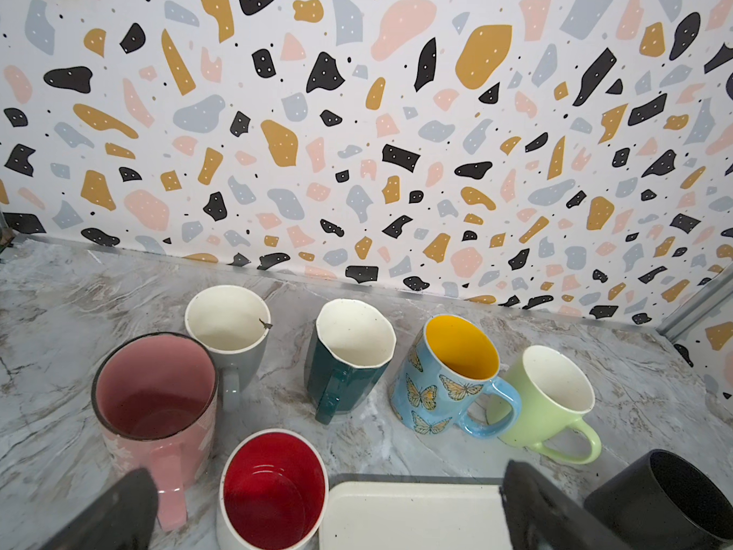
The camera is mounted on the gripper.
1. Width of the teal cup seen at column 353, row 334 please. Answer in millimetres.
77 mm
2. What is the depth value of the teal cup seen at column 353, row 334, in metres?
0.417 m
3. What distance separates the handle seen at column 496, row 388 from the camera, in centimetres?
37.5 cm
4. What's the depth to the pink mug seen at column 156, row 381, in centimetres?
32.5 cm
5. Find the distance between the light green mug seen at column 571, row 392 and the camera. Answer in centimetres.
42.2 cm
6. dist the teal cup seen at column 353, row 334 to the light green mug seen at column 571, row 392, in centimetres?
26.3 cm
